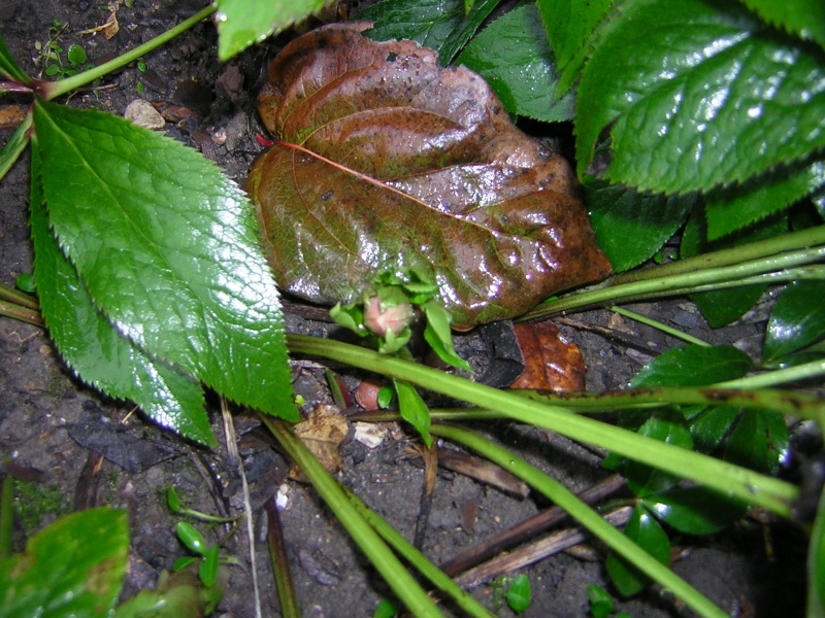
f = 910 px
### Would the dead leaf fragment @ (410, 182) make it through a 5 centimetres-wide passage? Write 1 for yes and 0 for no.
0

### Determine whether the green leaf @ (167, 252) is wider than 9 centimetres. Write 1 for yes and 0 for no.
0

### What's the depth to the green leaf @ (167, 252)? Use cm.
~27.3 centimetres

